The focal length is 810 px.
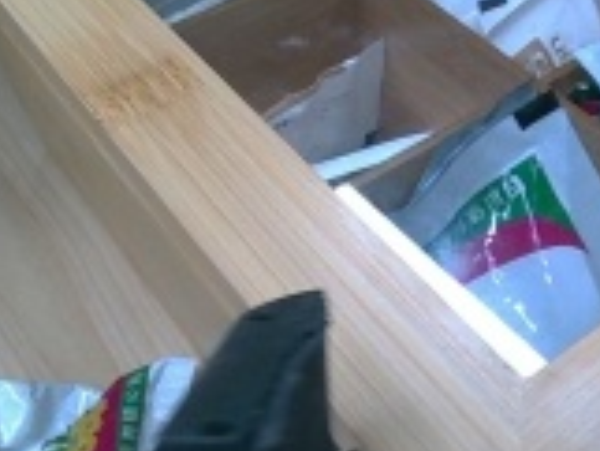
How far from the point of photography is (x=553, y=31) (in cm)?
21.2

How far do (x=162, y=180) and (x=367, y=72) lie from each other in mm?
88

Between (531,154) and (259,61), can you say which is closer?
(531,154)

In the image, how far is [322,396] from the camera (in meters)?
0.088

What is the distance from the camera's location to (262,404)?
7.4 centimetres

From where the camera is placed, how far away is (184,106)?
6.36 inches

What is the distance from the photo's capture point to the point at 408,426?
0.313 feet

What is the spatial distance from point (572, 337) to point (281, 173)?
6.3 cm

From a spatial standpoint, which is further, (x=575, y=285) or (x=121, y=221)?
(x=121, y=221)

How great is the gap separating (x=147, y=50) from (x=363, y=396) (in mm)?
103

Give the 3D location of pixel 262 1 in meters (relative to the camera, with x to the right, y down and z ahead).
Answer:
(-0.008, -0.054, 0.206)

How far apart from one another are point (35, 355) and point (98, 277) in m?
0.029

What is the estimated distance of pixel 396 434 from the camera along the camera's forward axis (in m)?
0.096

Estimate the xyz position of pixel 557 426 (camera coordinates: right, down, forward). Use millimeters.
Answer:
(35, 28, 106)

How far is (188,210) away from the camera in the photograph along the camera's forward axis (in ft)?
0.466

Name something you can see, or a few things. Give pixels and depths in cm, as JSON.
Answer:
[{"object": "crumpled sachet", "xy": [5, 441], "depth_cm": 20.8}]

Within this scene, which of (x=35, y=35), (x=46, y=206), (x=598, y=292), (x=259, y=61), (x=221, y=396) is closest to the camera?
(x=221, y=396)

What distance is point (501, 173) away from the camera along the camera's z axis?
0.162 meters
